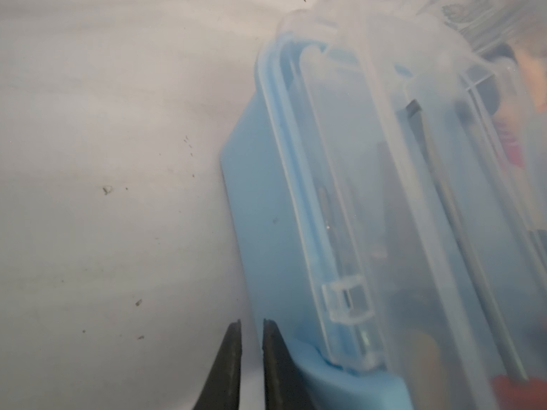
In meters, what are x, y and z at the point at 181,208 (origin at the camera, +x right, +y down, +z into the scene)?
(-0.049, 0.001, 0.123)

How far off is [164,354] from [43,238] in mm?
69

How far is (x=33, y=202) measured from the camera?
92 millimetres

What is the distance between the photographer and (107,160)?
0.360 feet

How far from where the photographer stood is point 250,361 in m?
0.12

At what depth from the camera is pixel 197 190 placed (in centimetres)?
13.0

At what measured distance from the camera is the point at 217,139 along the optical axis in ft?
0.47

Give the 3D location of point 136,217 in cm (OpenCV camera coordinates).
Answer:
(-6.7, 0.6, 11.1)

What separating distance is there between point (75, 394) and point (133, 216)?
0.07 meters

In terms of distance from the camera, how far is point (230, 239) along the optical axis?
13.4 cm

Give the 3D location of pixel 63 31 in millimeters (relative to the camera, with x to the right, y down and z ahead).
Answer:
(-109, -84, 112)

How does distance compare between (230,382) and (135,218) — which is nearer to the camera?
(230,382)

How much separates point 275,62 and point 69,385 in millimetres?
138

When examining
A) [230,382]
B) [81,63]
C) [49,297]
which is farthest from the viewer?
[81,63]

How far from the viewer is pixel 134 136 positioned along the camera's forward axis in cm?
11.9

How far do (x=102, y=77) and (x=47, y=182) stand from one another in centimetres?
5.8

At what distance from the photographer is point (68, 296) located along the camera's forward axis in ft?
0.30

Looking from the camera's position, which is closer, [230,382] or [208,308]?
[230,382]

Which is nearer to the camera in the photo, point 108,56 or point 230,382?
point 230,382

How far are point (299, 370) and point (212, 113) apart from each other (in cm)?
13.2

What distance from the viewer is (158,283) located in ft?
0.36

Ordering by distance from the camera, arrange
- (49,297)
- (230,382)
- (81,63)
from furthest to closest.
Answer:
(81,63), (49,297), (230,382)

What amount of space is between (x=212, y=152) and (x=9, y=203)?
0.09 meters
